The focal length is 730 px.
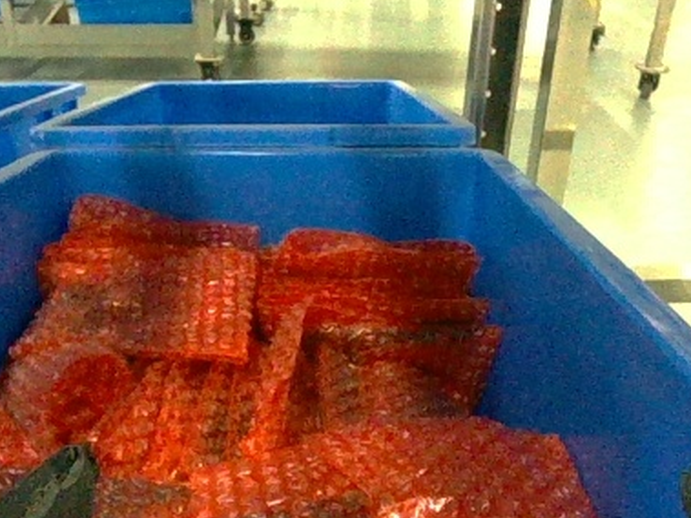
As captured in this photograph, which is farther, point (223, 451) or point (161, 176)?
point (161, 176)

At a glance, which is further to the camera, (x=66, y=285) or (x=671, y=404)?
(x=66, y=285)

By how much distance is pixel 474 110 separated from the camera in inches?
33.65

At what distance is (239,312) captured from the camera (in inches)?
17.05

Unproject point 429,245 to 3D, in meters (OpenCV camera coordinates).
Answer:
(0.056, -0.009, 0.497)

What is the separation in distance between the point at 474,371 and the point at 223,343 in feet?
0.554

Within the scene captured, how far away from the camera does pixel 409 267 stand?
0.484 m

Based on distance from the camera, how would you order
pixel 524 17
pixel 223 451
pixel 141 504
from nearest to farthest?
pixel 141 504
pixel 223 451
pixel 524 17

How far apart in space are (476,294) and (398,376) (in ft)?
0.343

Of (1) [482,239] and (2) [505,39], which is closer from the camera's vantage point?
(1) [482,239]

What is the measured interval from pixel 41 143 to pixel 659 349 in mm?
476

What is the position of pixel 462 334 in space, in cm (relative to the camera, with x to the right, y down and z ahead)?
(7.4, 4.9, 46.7)

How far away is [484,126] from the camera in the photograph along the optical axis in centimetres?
84.0

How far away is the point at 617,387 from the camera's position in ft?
0.929

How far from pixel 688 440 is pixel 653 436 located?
0.024 metres

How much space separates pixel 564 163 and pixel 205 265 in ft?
1.698

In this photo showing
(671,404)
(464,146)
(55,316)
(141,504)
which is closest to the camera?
(671,404)

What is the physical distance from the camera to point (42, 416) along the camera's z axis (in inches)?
13.21

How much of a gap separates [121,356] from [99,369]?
3.6 centimetres

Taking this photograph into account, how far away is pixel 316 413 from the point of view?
1.222 ft

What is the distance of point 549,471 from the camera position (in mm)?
300

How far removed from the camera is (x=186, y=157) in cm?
55.0

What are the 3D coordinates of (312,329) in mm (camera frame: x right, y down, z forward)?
(-20, 43, 447)
